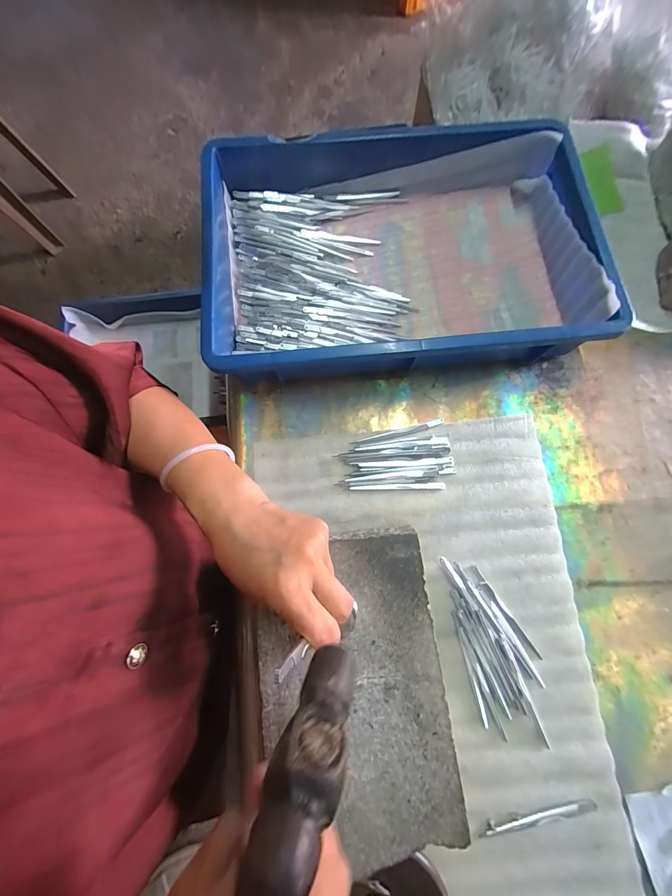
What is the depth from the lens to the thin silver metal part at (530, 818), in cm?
29.1
